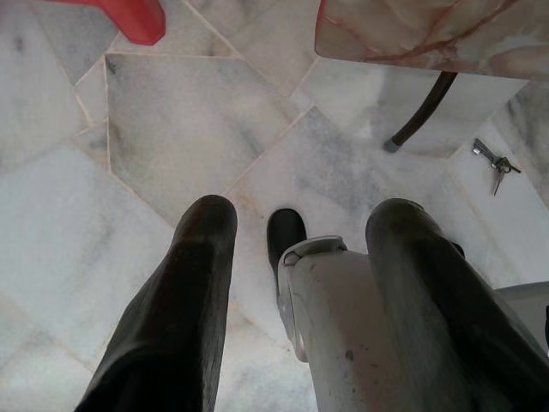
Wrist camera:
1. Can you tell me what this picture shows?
Two dark gripper fingers and a pale, worn object between them are seen from above a marble-like tiled floor, with a set of keys, part of a red object and the corner of a stone-patterned surface nearby.
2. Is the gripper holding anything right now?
Nothing clearly gripped
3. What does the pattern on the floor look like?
The floor has pale, marble-like pieces with grey veining, cut in irregular angular shapes.
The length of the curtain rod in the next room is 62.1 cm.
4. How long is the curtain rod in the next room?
62.1 cm
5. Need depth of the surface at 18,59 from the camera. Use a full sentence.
The depth of the surface at 18,59 is 62.0 cm.
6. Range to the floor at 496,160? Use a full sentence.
The floor at 496,160 has a depth from the camera of 66.7 cm.
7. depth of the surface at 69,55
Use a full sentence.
Relative to the camera, the surface at 69,55 sits at a depth of 62.4 cm.
